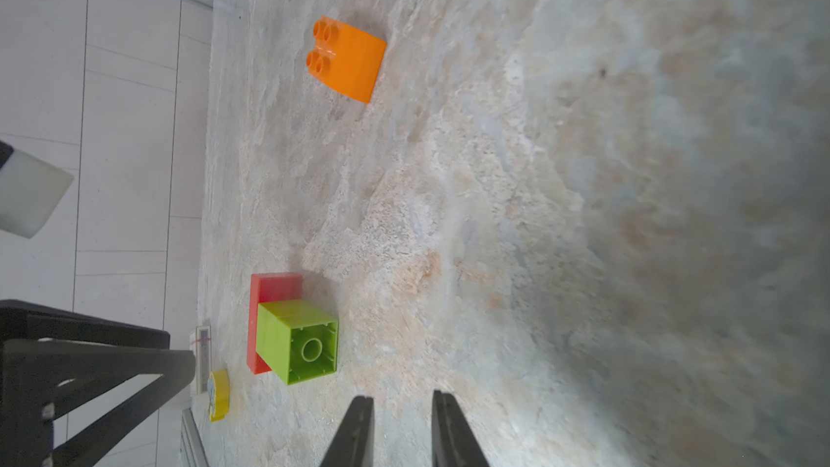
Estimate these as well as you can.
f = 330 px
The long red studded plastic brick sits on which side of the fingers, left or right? left
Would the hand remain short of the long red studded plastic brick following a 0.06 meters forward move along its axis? yes
